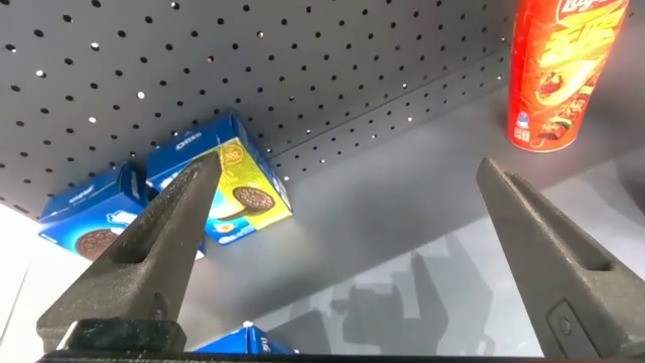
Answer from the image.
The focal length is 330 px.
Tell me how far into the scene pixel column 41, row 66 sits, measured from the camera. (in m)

0.276 m

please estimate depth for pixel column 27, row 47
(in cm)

26.5 cm

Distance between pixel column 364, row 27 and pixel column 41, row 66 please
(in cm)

29.4 cm

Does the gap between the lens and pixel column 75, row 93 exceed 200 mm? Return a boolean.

true

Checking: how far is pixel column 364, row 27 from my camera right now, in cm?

33.5 cm

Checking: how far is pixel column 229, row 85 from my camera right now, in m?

0.336 m

